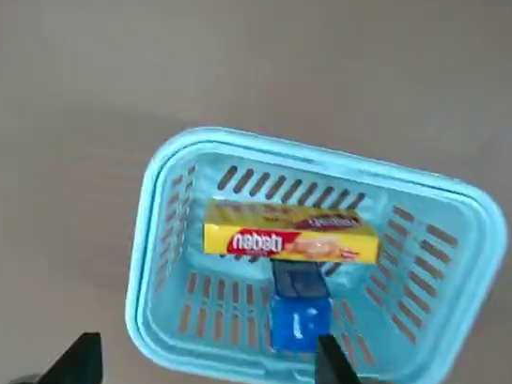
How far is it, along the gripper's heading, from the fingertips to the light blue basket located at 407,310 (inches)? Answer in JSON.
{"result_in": 9.8}
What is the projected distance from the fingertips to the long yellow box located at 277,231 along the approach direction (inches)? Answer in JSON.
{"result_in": 10.1}
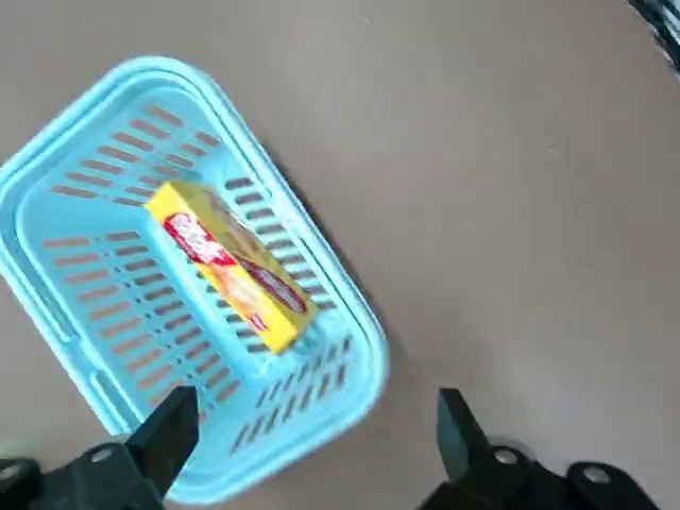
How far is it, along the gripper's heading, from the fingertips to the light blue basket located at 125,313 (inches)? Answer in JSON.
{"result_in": 9.6}
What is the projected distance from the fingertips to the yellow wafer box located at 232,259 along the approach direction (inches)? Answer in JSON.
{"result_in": 9.9}
